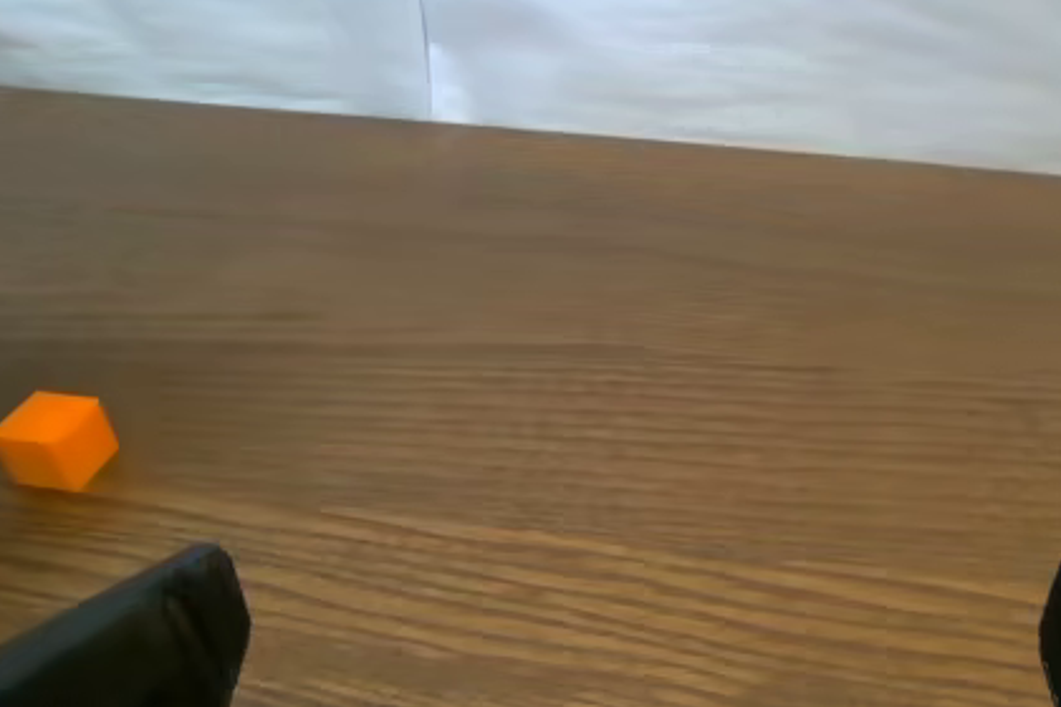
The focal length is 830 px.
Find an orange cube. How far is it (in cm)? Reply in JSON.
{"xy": [51, 438], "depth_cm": 30.6}
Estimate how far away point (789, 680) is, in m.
0.262
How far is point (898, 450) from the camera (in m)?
0.352
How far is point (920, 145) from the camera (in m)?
0.596
